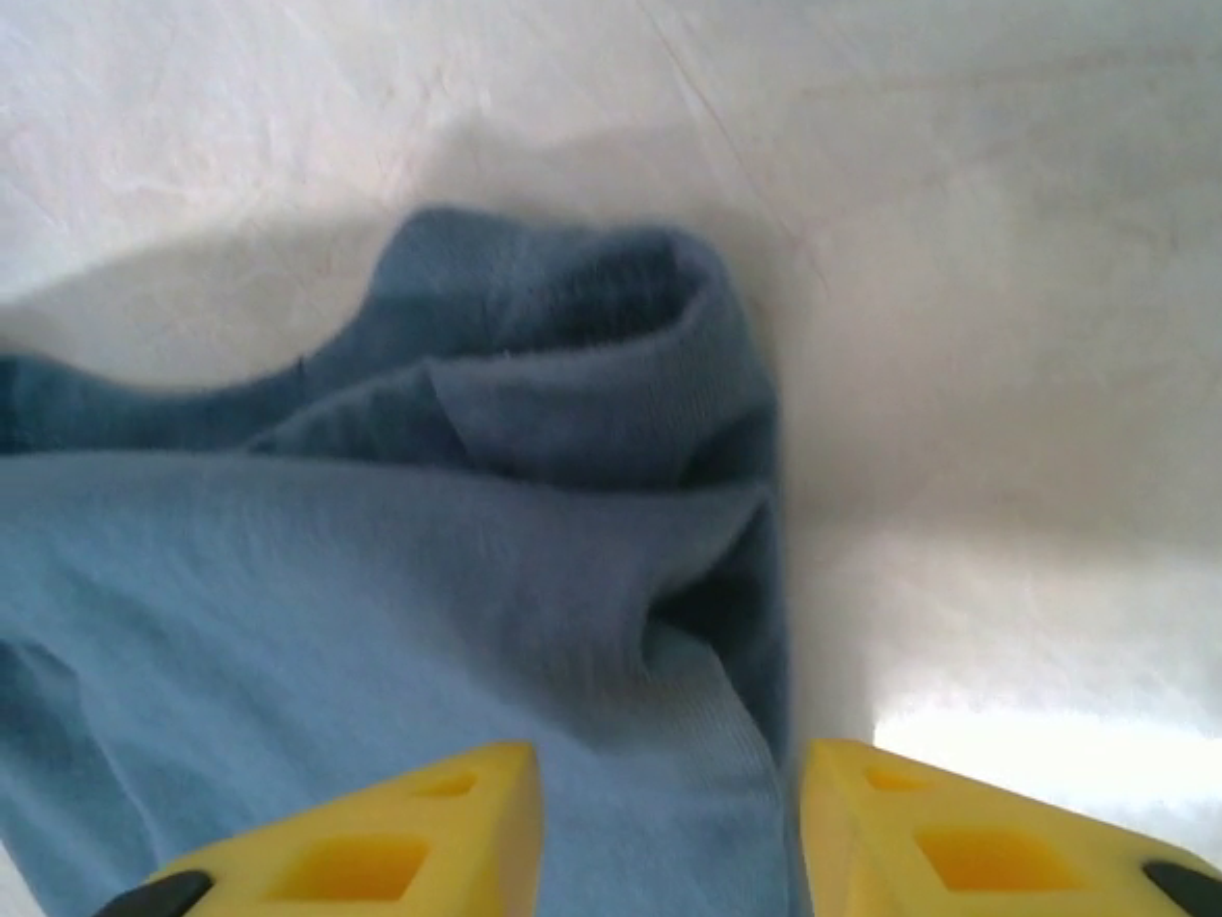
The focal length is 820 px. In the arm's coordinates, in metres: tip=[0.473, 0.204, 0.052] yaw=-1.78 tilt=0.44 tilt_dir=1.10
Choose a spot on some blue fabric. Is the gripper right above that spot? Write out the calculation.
Blue fabric: at (479, 525)
Where the gripper would land: (684, 758)
Offset right in the picture ≈ -0.030 m
Offset up in the picture ≈ 0.024 m
Picture right, in the arm's axes = (cos(yaw), sin(yaw)) = (cos(-1.78), sin(-1.78)) = (-0.208, -0.978)
Picture up, in the arm's axes = (-sin(yaw), cos(yaw)) = (0.978, -0.208)
Move = offset right × picture right + offset up × picture up = -0.030 × (-0.208, -0.978) + 0.024 × (0.978, -0.208) = (0.030, 0.024) m
Goal = tip + move = (0.473, 0.204) + (0.030, 0.024) = (0.503, 0.228) m
Length of the move = √(0.030² + 0.024²) = 0.038 m
Lined up (within 0.02 m)? 0.038 ≥ 0.02, so no
